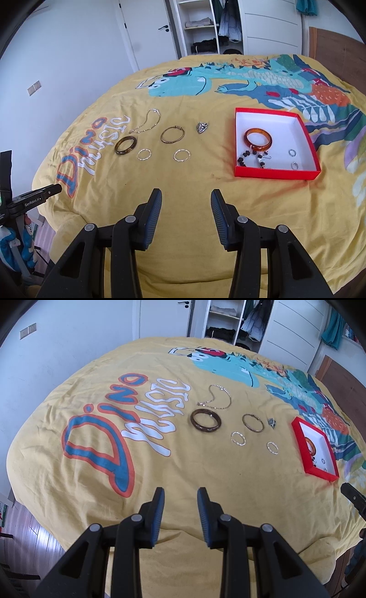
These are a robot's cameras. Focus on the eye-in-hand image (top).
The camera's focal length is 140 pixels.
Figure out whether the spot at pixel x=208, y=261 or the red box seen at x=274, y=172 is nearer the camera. spot at pixel x=208, y=261
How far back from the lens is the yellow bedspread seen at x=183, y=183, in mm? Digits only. 288
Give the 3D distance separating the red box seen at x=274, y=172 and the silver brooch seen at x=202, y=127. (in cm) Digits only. 23.5
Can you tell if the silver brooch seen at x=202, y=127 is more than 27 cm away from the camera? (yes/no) yes
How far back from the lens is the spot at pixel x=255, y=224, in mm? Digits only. 69
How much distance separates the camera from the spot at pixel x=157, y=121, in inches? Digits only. 18.1
